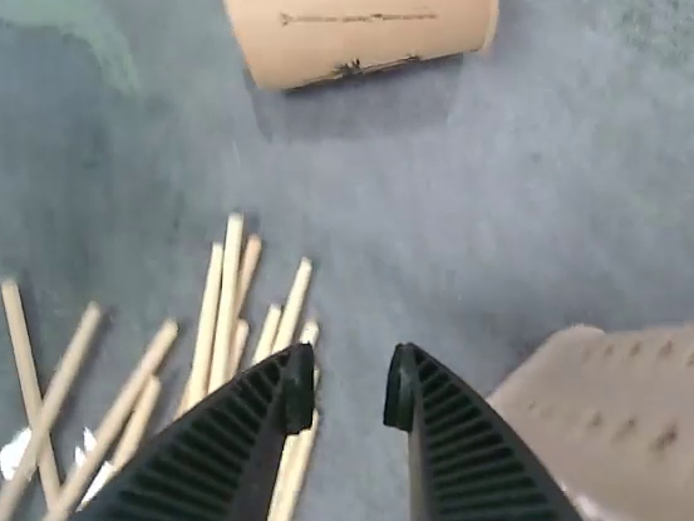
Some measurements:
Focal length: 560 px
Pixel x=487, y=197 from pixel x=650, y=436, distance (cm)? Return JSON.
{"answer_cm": 14}
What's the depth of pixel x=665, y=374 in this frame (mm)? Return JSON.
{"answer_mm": 135}
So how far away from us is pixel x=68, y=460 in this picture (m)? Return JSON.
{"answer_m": 0.22}
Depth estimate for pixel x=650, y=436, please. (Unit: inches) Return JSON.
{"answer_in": 5}
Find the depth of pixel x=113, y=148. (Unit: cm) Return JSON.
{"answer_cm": 24}
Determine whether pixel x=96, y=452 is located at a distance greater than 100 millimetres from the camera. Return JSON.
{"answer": true}
